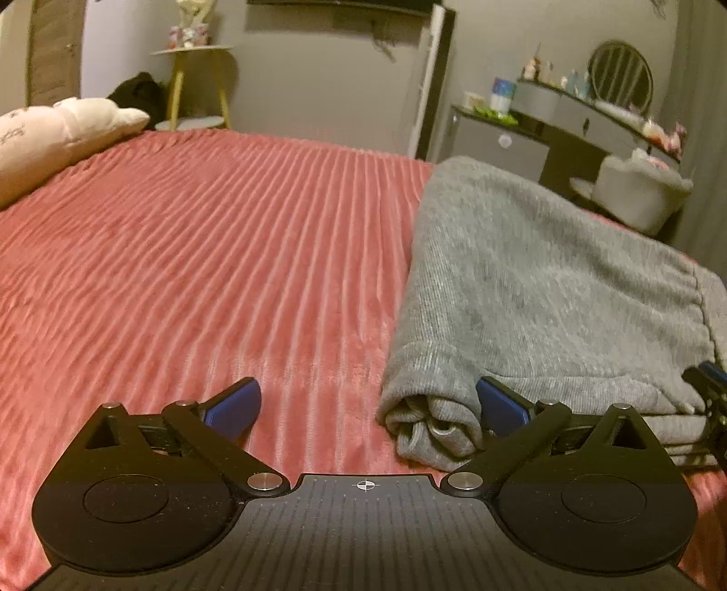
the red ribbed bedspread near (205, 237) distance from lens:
238 mm
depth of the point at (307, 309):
192 mm
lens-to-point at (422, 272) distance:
160 mm
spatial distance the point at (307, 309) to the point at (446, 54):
1434 mm
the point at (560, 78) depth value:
1187 mm
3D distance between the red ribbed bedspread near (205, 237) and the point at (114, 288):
83 mm
